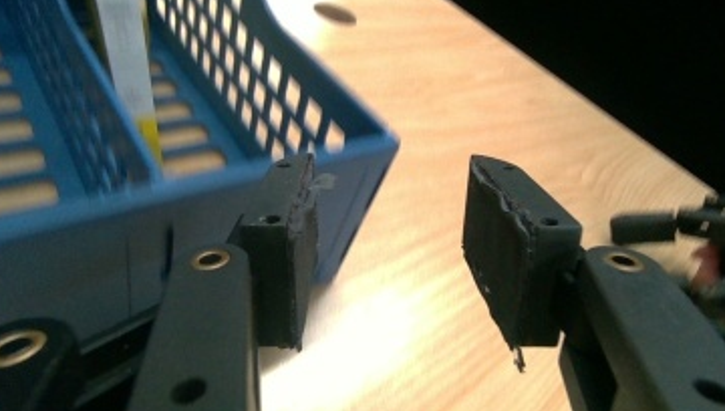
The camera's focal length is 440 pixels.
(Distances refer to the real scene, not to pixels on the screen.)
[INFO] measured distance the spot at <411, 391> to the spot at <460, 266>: 0.086 meters
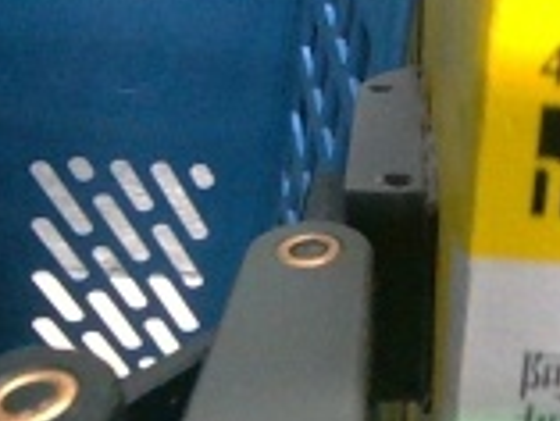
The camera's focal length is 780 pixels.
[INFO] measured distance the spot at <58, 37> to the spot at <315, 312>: 0.156 meters
